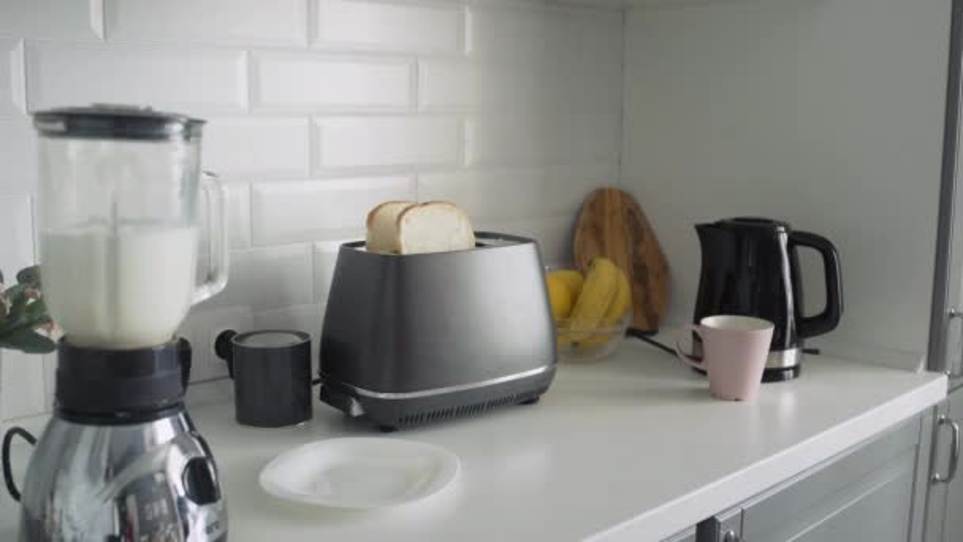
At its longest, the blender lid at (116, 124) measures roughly 14 centimeters.
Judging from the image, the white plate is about 20 centimeters long.
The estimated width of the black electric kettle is 21 centimeters.
